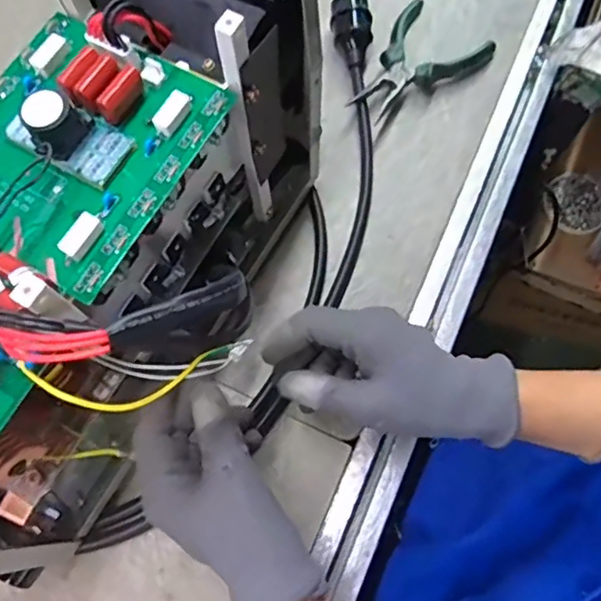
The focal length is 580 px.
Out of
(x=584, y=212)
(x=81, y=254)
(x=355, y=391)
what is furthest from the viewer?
(x=584, y=212)

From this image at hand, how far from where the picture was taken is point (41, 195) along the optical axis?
29.6 centimetres

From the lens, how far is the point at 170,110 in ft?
0.984

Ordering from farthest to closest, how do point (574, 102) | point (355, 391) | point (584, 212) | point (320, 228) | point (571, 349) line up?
1. point (571, 349)
2. point (584, 212)
3. point (574, 102)
4. point (320, 228)
5. point (355, 391)

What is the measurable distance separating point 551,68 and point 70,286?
0.476 meters

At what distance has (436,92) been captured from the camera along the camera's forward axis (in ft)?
1.779

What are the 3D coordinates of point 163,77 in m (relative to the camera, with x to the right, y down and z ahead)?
(-0.075, -0.122, 0.312)

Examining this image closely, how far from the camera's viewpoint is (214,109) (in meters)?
0.308

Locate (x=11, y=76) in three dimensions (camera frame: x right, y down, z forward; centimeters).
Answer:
(-16.2, -12.6, 31.8)

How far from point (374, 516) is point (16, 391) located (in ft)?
0.876

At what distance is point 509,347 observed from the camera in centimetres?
122.0

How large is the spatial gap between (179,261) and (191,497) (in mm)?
141

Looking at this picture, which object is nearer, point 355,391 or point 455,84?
point 355,391

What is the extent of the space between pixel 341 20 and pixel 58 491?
1.510ft

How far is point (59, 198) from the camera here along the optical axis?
29.5 centimetres

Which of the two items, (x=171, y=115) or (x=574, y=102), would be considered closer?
(x=171, y=115)

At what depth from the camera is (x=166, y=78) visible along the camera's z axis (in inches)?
12.37

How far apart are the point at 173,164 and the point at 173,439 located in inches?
6.95

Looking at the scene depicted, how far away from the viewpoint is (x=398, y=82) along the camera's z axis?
521 millimetres

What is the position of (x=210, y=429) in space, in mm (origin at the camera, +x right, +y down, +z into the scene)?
(-53, 75, 345)

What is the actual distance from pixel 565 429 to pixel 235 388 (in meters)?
0.232

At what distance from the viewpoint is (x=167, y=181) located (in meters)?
0.296

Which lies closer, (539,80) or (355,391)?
(355,391)
